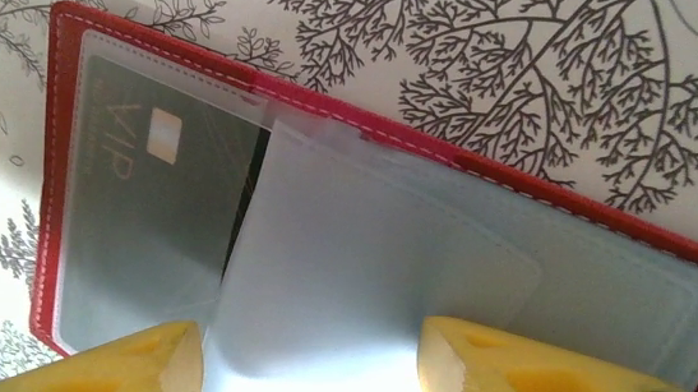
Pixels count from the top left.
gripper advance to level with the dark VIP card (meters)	0.031
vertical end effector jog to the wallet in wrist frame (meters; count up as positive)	0.018
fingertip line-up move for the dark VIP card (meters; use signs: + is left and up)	0.032, 0.022
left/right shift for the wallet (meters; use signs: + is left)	0.019
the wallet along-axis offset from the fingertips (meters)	0.023
